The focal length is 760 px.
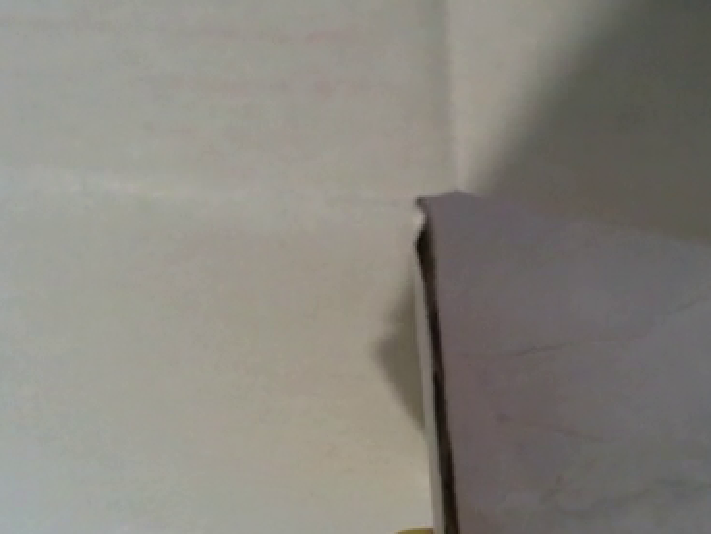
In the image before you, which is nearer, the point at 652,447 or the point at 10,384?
the point at 652,447

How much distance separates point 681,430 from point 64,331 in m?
0.162

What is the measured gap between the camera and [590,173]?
0.191m

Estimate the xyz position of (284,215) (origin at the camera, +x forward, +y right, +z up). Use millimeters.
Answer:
(203, -18, 13)

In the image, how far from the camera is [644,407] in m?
0.181

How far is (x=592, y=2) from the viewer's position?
0.196m

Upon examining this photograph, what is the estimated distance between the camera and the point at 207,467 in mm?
199

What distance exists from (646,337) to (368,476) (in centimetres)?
7.8

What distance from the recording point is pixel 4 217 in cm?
21.7

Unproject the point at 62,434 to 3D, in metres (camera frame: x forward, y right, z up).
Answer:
(0.208, -0.077, -0.044)

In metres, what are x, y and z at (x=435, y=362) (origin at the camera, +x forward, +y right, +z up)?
(0.191, 0.021, -0.024)

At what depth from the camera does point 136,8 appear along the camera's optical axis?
219 mm

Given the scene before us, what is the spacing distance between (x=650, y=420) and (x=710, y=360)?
0.021 meters

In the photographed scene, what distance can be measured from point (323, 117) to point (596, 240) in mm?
78

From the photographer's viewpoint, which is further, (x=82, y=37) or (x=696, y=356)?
(x=82, y=37)

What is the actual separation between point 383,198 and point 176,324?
64 mm

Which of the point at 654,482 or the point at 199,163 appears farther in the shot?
the point at 199,163

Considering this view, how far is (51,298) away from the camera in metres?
0.212

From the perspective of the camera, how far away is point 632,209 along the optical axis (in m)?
0.188

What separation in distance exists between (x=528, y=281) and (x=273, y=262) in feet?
0.218

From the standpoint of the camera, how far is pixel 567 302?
18.8 centimetres
